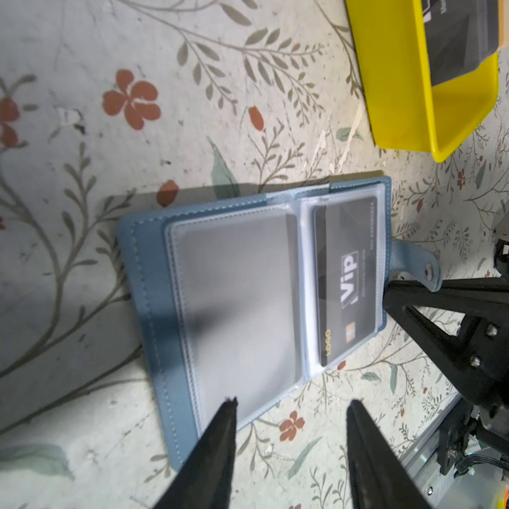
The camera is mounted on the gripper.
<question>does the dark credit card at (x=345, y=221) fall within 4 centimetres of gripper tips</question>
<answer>no</answer>
